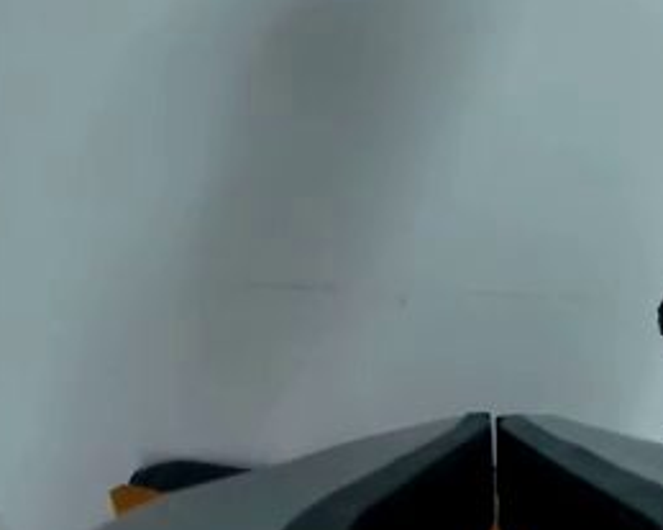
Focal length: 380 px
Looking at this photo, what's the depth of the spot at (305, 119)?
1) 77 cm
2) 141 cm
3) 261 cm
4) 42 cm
4)
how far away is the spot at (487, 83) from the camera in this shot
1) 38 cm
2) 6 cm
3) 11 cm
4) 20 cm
1)
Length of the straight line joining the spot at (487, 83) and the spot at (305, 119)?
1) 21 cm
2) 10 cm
1)
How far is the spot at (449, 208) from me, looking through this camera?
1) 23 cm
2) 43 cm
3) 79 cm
2)
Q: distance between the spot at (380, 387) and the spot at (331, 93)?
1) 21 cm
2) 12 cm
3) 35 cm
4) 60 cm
3)
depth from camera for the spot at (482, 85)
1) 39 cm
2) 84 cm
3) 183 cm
1)
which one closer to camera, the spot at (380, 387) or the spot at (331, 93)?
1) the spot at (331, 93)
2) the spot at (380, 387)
1)
